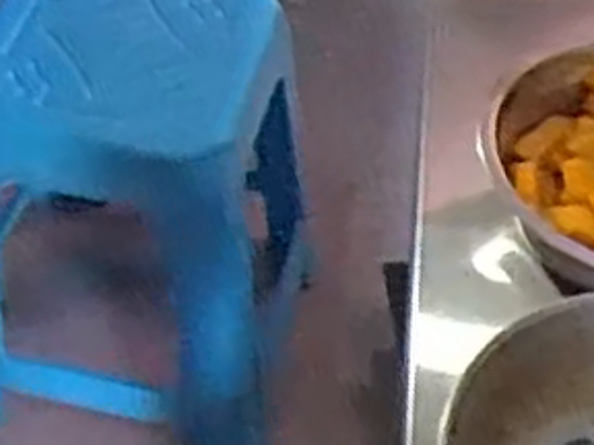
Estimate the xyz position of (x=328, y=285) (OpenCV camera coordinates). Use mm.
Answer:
(39, 76, 1578)

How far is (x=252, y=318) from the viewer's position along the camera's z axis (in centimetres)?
161.2

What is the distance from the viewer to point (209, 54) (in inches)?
49.76

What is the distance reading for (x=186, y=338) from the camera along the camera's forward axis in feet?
5.36

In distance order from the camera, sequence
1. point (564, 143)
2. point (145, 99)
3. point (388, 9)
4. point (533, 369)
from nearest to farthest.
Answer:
1. point (533, 369)
2. point (564, 143)
3. point (145, 99)
4. point (388, 9)

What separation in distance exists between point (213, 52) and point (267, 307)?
438mm

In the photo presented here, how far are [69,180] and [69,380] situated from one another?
0.28 meters

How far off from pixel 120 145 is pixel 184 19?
15.0 centimetres

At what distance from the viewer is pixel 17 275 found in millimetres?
1659

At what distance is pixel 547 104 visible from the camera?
725 millimetres

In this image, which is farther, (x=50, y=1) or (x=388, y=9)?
(x=388, y=9)

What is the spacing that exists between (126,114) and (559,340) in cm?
71.2

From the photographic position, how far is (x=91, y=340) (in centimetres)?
165.5

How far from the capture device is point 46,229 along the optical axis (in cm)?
164.6

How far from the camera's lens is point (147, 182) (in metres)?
1.25

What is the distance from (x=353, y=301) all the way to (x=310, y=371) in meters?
0.10

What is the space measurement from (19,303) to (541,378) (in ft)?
3.81

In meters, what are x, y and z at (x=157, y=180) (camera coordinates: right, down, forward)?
(-0.134, -0.041, 1.252)

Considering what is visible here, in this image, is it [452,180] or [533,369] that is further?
[452,180]

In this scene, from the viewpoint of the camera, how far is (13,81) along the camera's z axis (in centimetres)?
124.2

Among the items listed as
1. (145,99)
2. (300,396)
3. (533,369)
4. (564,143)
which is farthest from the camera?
(300,396)

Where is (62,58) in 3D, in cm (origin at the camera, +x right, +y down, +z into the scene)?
(-22.7, -15.9, 126.1)
